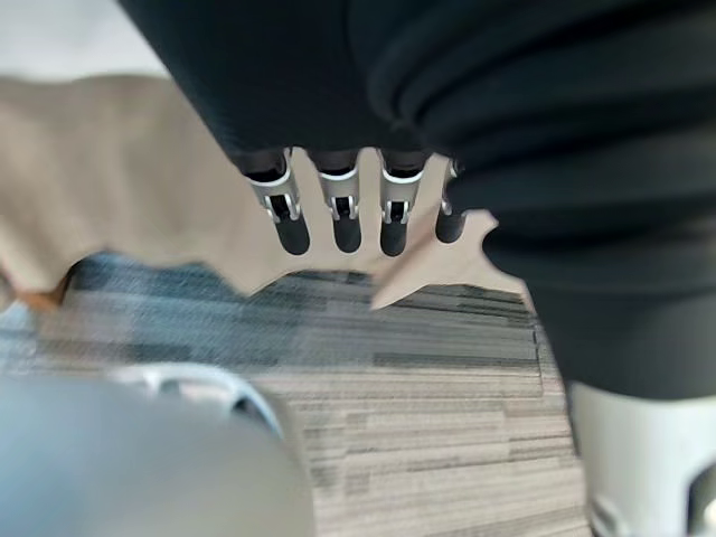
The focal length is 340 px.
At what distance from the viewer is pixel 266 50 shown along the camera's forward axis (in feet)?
0.208

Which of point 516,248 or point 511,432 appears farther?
point 511,432

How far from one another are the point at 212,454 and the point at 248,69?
5.90 inches

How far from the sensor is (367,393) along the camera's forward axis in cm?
61.4

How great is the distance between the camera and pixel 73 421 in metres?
0.127

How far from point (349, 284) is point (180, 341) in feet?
1.005

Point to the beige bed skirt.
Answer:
(124, 190)

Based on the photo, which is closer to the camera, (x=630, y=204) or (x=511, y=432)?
(x=630, y=204)

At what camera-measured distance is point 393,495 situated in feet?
1.875

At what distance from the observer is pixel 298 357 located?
0.588 meters

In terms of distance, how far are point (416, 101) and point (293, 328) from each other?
570mm

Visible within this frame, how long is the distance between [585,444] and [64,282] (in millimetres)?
647

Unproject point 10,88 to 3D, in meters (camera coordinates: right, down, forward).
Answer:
(-0.250, -0.133, 0.233)

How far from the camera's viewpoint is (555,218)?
0.199 ft

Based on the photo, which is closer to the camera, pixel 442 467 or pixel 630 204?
pixel 630 204

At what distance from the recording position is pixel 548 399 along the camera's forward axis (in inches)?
30.07

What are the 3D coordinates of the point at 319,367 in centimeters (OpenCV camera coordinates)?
(-8.4, 15.6, 59.6)

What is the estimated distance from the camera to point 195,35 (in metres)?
0.061
